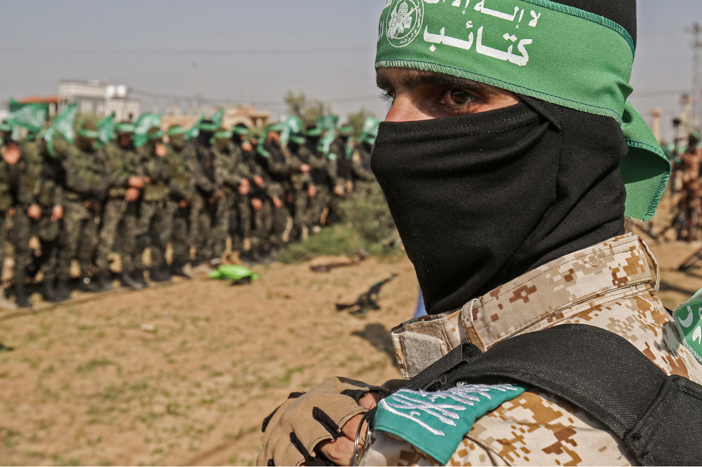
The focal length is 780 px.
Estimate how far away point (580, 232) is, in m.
0.681
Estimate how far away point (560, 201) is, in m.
0.691
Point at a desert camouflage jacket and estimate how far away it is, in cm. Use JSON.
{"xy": [539, 307], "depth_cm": 63.7}
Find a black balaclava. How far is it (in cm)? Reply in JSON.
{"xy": [513, 149], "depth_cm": 67.7}
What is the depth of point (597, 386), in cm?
53.4
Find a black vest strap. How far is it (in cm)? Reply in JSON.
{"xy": [620, 396], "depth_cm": 53.3}
